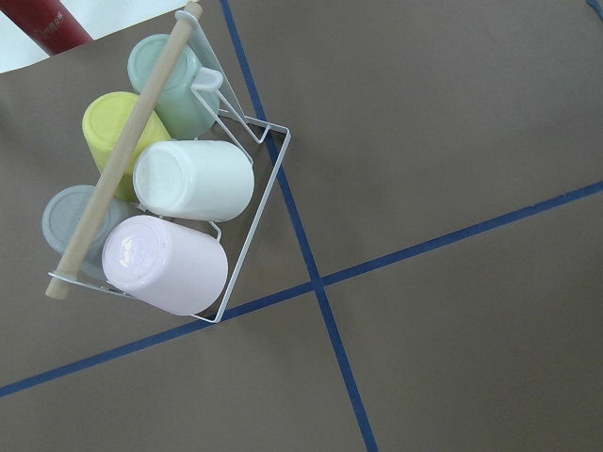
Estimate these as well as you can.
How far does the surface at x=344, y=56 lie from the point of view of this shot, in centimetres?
51.7 cm
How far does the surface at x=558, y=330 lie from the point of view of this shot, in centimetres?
41.6 cm
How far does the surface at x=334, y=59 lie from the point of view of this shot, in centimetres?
51.8 cm
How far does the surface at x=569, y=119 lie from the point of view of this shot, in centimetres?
46.6 cm
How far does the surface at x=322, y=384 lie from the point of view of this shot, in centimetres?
42.9 cm
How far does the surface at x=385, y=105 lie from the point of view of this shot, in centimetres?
49.5 cm
